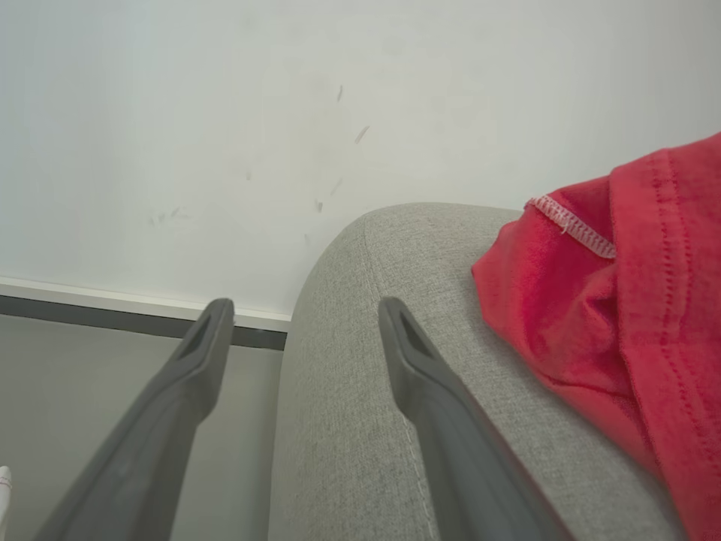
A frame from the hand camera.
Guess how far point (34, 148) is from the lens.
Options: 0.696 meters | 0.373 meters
0.373 meters
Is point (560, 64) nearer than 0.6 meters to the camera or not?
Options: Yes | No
Yes
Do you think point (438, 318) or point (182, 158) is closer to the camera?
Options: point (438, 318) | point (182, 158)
point (438, 318)
